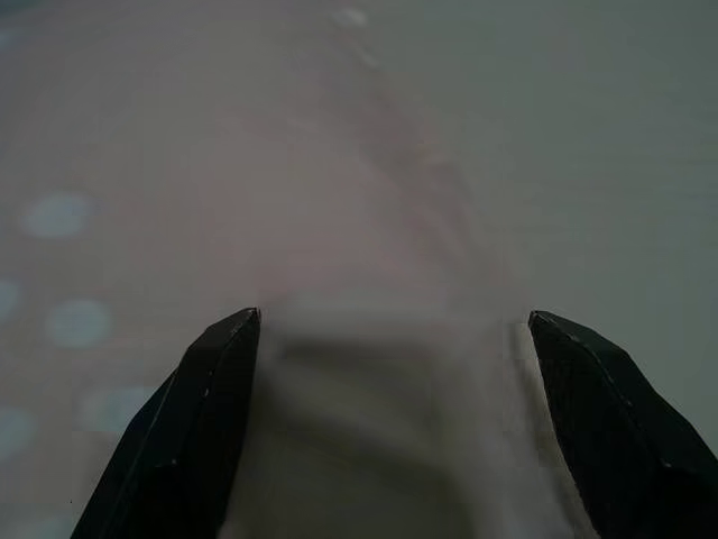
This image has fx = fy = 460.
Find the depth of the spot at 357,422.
Maybe 0.099 metres.
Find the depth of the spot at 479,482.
Maybe 0.096 metres.
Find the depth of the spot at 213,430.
Maybe 0.077 metres.
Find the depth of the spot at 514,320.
Maybe 0.113 metres.
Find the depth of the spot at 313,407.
Maybe 0.101 metres.
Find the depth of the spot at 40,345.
Maybe 0.102 metres.
